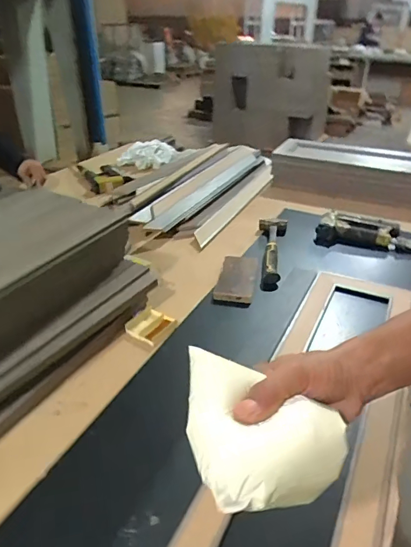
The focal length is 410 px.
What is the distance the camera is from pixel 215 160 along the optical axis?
4.512 ft

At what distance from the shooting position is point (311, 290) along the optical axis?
805 mm

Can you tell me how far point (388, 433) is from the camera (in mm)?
506

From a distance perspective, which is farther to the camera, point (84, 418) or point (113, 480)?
point (84, 418)

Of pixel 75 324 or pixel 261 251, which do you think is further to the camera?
pixel 261 251

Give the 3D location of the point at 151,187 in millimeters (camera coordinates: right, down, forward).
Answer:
(-148, -239, 1128)

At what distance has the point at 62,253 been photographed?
0.63 metres

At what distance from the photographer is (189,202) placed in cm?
110.7

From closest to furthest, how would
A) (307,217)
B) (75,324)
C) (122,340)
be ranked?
(75,324), (122,340), (307,217)

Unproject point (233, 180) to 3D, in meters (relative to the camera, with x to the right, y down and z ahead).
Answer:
(0.088, -0.295, 1.295)

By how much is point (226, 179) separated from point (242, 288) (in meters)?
0.56

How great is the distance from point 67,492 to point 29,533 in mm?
50

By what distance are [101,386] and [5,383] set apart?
137mm

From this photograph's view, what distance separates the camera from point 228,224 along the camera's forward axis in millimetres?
1099

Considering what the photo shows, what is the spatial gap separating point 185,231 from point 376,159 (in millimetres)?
644

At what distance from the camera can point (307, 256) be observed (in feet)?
3.09

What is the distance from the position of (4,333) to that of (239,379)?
0.41 metres

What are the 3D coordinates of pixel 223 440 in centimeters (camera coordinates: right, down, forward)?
(1.2, 11.1, 26.9)

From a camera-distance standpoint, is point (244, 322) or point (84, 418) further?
point (244, 322)

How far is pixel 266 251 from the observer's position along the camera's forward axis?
946 millimetres

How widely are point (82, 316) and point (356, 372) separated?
45.1 cm

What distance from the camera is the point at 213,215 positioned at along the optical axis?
1.11m

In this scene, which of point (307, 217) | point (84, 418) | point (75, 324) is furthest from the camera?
point (307, 217)
